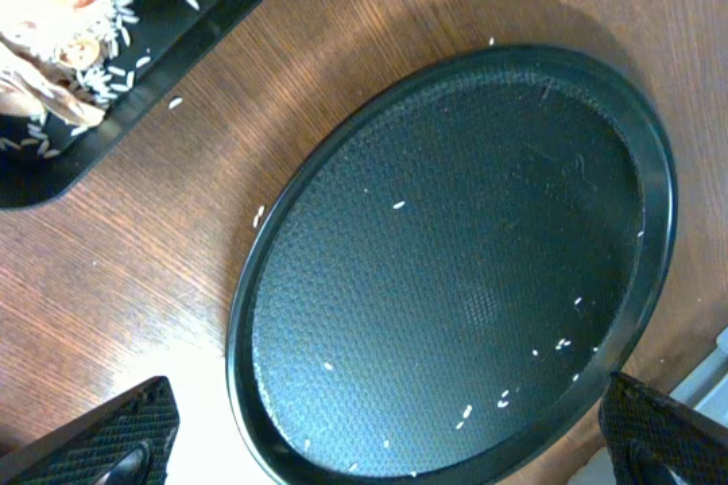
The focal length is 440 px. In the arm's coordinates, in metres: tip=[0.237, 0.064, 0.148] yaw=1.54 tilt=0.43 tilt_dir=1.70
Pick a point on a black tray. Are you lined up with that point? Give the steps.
Black tray: pixel (8, 181)
Where the gripper would land: (273, 209)
Gap right in the image ~ -0.099 m
Gap up in the image ~ 0.024 m
Image right, in the arm's axes = (cos(yaw), sin(yaw)) = (cos(1.54), sin(1.54)) = (0.031, 1.000)
Image up, in the arm's axes = (-sin(yaw), cos(yaw)) = (-1.000, 0.031)
Move = gap right * image right + gap up * image up = -0.099 * (0.031, 1.000) + 0.024 * (-1.000, 0.031) = (-0.027, -0.098) m
Target = tip + move = (0.237, 0.064) + (-0.027, -0.098) = (0.210, -0.034) m
Length of the move = sqrt((-0.027)**2 + (-0.098)**2) = 0.102 m
Lined up (within 0.02 m)? 0.102 >= 0.02, so no
